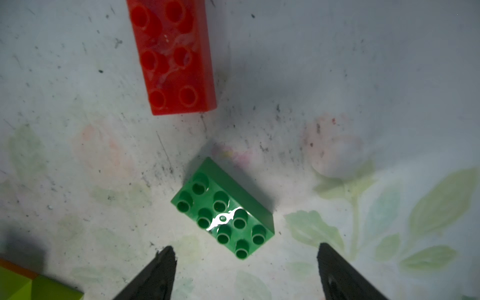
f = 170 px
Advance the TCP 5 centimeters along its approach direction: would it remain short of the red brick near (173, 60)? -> no
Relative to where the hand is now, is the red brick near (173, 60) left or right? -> left
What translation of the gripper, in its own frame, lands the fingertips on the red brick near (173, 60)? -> left 3.3 centimeters / up 8.9 centimeters / forward 2.7 centimeters
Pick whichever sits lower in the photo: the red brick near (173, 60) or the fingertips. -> the fingertips
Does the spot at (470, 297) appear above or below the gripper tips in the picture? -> below
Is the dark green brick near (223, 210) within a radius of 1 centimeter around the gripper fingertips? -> no
